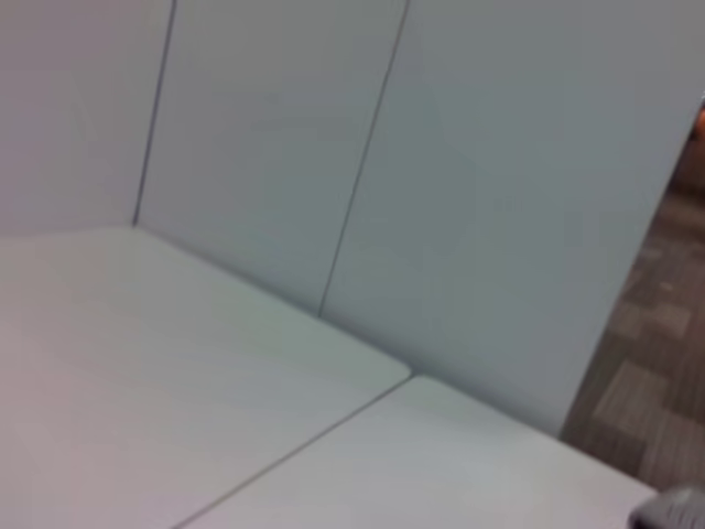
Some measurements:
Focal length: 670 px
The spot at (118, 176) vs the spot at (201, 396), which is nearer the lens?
Looking at the spot at (118, 176) and the spot at (201, 396), what sits nearer the lens is the spot at (201, 396).
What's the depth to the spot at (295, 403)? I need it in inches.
The image puts the spot at (295, 403) at a depth of 30.4 in.
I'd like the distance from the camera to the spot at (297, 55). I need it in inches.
The spot at (297, 55) appears at a camera distance of 38.9 in.
